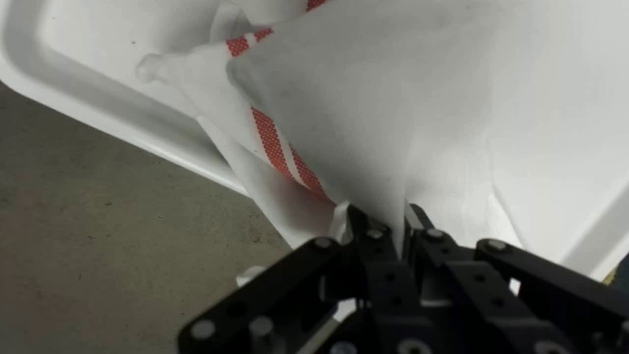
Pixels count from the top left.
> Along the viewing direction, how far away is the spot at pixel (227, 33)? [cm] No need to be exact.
19
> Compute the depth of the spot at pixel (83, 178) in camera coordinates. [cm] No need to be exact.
95
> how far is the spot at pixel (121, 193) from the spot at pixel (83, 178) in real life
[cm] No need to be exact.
10
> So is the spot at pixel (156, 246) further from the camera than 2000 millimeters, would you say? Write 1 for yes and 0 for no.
0
